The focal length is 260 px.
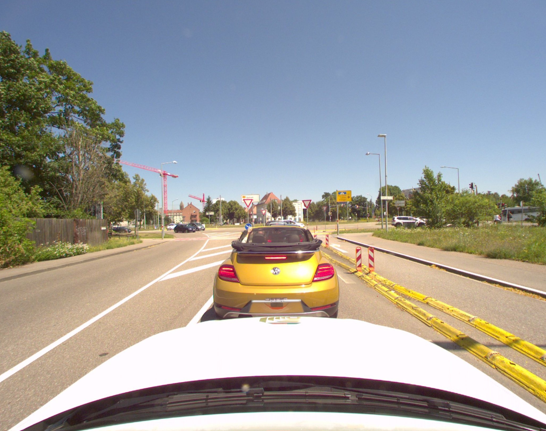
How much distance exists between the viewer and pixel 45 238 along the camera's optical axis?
13.3 m

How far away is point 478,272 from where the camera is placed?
656 centimetres

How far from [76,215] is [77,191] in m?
7.25

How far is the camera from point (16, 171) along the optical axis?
15838mm

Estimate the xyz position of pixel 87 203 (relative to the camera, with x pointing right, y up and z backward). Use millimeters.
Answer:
(-12648, 777, -17825)

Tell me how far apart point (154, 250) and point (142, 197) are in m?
21.9

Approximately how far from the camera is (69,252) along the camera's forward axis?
13262mm

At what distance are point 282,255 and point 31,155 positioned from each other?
1886cm

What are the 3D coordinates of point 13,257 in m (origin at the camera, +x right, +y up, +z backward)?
(-9.88, -1.59, -9.94)

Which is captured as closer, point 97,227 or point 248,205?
point 97,227

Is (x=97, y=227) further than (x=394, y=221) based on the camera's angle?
No

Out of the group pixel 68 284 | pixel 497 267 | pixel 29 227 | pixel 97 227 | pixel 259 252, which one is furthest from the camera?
pixel 97 227

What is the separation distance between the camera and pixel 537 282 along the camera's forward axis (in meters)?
5.39

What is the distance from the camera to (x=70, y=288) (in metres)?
6.69

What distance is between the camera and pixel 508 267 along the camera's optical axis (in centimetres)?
686

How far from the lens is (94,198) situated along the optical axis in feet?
58.5

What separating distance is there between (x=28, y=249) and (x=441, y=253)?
17.0 meters

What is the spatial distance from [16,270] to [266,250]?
37.1 ft

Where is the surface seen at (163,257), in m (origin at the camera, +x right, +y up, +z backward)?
(-5.21, -2.00, -12.35)

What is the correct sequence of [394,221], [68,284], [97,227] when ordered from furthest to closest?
[394,221], [97,227], [68,284]

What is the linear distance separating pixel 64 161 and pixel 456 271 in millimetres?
22120

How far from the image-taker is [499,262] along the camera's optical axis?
760 cm

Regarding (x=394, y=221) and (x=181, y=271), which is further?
(x=394, y=221)
